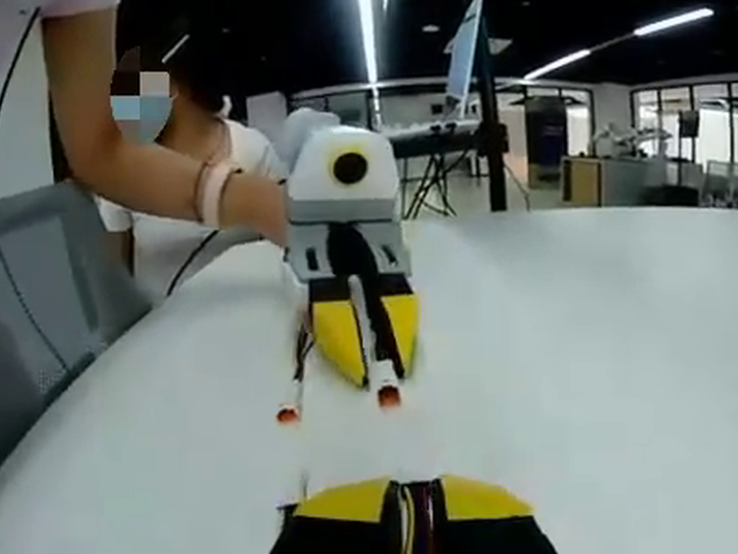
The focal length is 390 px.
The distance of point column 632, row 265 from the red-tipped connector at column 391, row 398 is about 28.7 centimetres.
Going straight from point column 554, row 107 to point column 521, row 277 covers 594.0 centimetres.
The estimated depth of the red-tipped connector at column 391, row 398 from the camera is 17.9 centimetres.
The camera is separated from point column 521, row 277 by 31.8 centimetres.
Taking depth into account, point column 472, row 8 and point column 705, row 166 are 561.1 centimetres apart.
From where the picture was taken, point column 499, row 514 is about 7.8 centimetres away.
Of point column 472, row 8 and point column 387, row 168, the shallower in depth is point column 387, row 168.
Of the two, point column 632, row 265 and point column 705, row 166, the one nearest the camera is point column 632, row 265.
